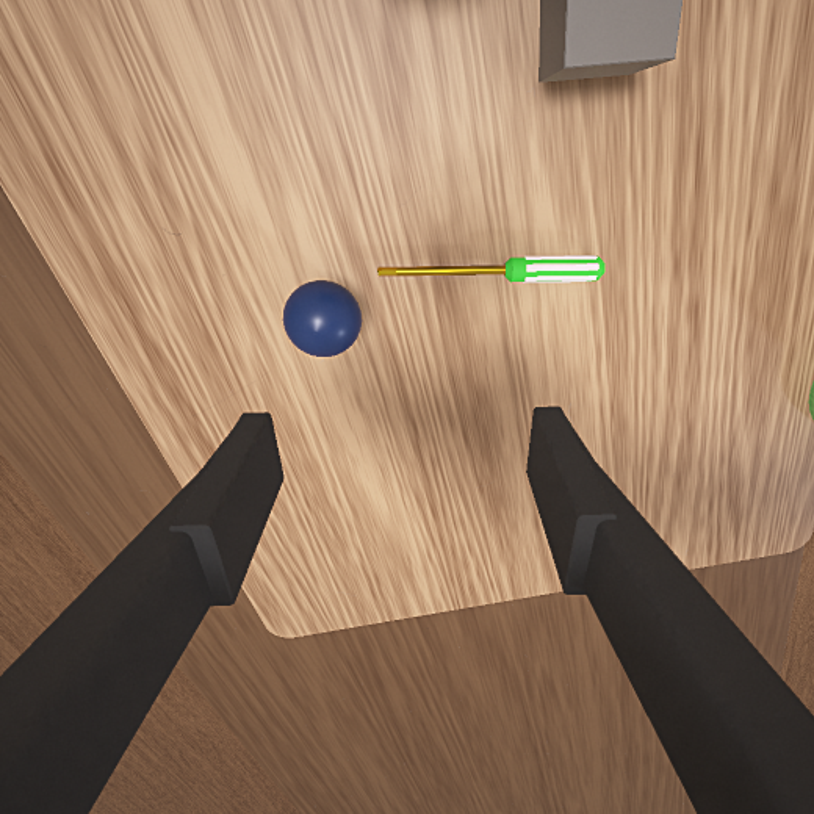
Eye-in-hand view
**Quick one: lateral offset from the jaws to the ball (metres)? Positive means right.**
-0.043

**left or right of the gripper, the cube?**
right

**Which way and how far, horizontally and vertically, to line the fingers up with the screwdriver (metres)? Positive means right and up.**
[0.056, 0.020]

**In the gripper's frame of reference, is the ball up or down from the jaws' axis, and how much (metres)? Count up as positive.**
0.004

